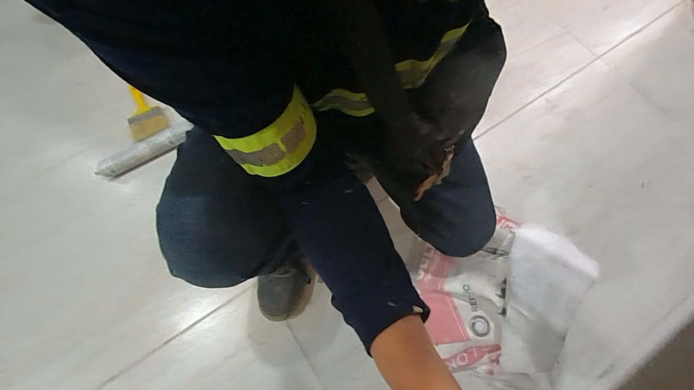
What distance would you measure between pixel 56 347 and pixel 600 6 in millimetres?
1891

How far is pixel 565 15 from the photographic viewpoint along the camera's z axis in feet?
3.37

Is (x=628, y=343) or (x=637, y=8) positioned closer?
(x=628, y=343)

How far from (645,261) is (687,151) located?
15.00 inches

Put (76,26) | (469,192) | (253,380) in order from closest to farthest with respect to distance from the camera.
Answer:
(76,26) → (469,192) → (253,380)

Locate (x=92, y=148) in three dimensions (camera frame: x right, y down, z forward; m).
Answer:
(-1.018, -0.185, 1.201)

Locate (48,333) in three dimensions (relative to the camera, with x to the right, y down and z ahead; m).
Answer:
(-0.721, 0.335, 0.725)

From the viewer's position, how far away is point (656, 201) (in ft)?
2.67

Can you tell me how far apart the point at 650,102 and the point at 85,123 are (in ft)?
6.47

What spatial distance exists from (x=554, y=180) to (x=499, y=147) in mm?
168

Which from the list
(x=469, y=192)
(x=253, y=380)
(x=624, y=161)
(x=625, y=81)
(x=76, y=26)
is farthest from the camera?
(x=625, y=81)

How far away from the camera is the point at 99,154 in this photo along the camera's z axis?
48.21 inches

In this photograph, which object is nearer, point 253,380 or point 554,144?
point 253,380

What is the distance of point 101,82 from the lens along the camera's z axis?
1199 millimetres

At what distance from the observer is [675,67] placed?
93.6 cm

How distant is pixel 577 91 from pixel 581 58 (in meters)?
0.14

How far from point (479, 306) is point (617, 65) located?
917mm

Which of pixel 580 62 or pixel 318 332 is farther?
pixel 580 62

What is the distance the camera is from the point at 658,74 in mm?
927

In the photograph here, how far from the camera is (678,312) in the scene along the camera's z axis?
70.3 cm

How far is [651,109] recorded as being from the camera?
89.2 cm

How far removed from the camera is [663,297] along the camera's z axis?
0.72m

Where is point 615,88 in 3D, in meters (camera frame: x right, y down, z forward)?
(0.820, -0.325, 0.916)
